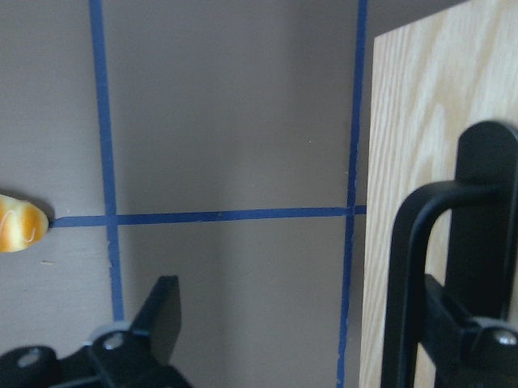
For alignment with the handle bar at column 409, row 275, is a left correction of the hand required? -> No.
